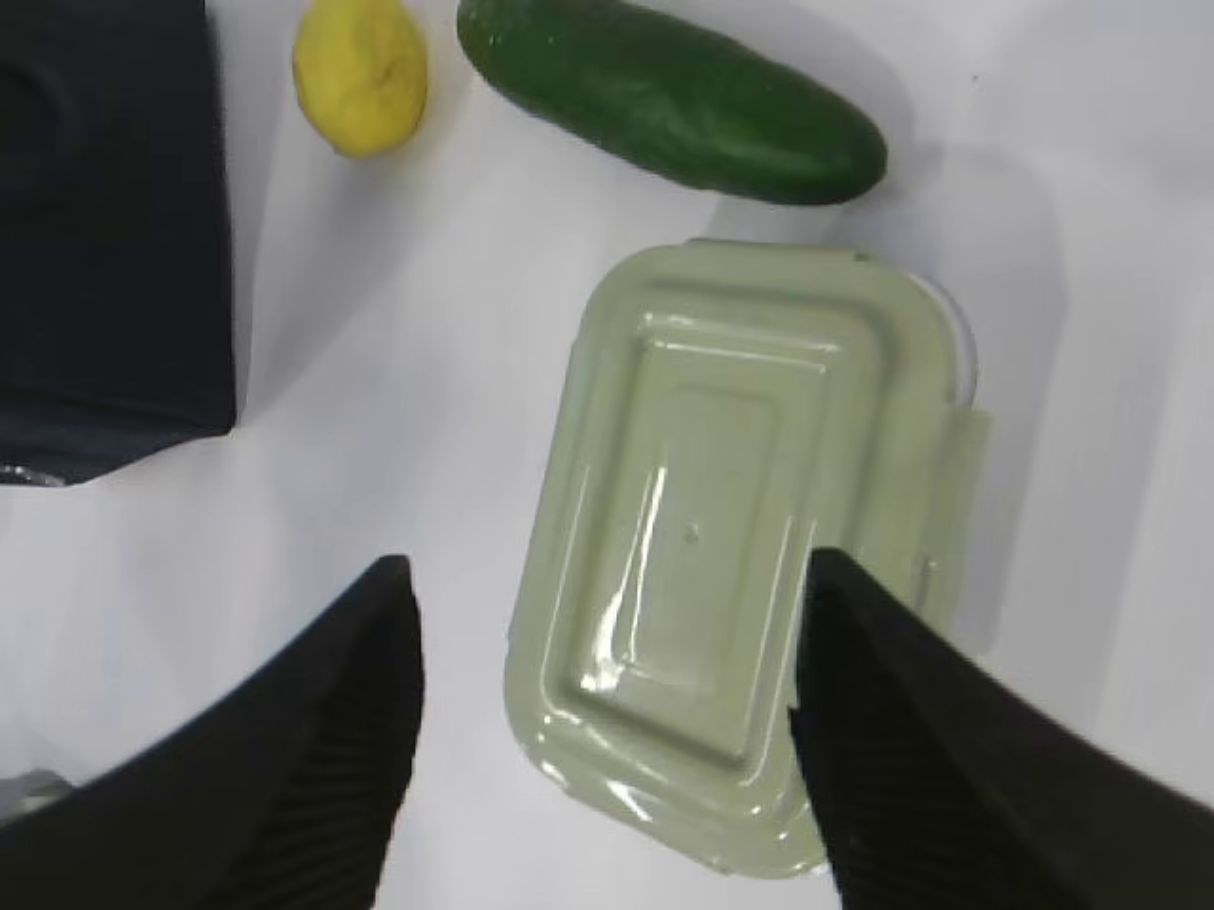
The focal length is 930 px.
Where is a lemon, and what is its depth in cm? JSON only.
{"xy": [359, 71], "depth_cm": 34.9}
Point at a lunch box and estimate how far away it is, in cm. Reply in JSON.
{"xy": [748, 550], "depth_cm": 21.7}
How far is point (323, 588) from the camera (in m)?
0.380
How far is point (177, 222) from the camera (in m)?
0.408
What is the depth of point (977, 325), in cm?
25.4
